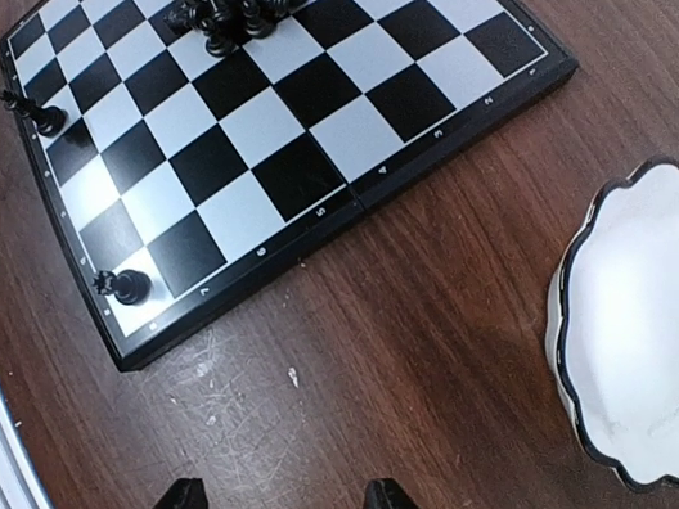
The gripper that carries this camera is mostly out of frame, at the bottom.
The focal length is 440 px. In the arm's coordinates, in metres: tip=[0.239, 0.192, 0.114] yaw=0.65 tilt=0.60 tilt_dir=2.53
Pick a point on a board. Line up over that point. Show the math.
Board: pixel (198, 170)
Where the gripper would land: (331, 419)
Gap right in the picture ≈ -0.058 m
Gap up in the picture ≈ 0.118 m
Picture right, in the arm's axes = (cos(yaw), sin(yaw)) = (cos(0.65), sin(0.65)) = (0.796, 0.605)
Picture up, in the arm's axes = (-sin(yaw), cos(yaw)) = (-0.605, 0.796)
Move = gap right × picture right + gap up × picture up = -0.058 × (0.796, 0.605) + 0.118 × (-0.605, 0.796) = (-0.118, 0.059) m
Goal = tip + move = (0.239, 0.192) + (-0.118, 0.059) = (0.121, 0.251) m
Length of the move = √((-0.118)² + 0.059²) = 0.132 m
Lined up already (within 0.02 m)? 0.132 ≥ 0.02, so no
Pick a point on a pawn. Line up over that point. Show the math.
Pawn: pixel (130, 285)
Where the gripper would land: (331, 419)
Gap right in the picture ≈ -0.090 m
Gap up in the picture ≈ 0.063 m
Picture right, in the arm's axes = (cos(yaw), sin(yaw)) = (cos(0.65), sin(0.65)) = (0.796, 0.605)
Picture up, in the arm's axes = (-sin(yaw), cos(yaw)) = (-0.605, 0.796)
Move = gap right × picture right + gap up × picture up = -0.090 × (0.796, 0.605) + 0.063 × (-0.605, 0.796) = (-0.110, -0.004) m
Goal = tip + move = (0.239, 0.192) + (-0.110, -0.004) = (0.129, 0.188) m
Length of the move = √((-0.110)² + (-0.004)²) = 0.110 m
Lined up already (within 0.02 m)? 0.110 ≥ 0.02, so no
